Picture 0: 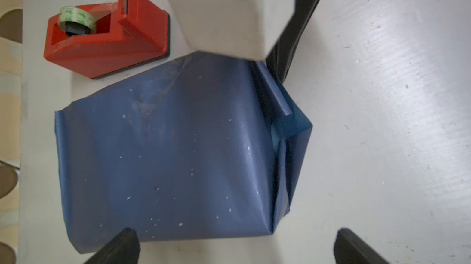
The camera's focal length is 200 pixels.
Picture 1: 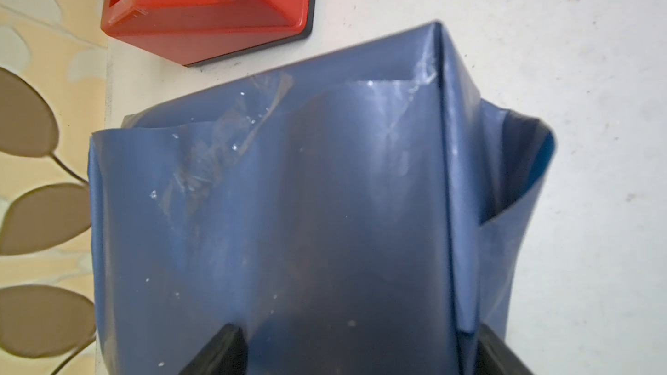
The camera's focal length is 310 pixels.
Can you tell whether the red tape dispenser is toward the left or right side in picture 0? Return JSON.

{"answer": "left"}

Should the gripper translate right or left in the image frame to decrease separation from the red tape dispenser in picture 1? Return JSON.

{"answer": "left"}

